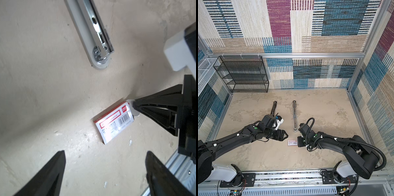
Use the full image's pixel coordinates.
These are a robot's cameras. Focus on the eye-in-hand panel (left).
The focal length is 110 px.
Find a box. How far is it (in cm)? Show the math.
Pixel: (114, 123)
Edge pixels: (99, 133), (131, 110)
Span in the image = √((131 - 99)² + (133 - 110)²) = 39 px
Physical span ≈ 6.9 cm
Depth = focal length · physical span / span in the image = 110 · 6.9 / 39 = 19.5 cm
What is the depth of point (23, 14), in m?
0.140
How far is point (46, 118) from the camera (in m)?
0.151
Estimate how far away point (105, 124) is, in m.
0.184
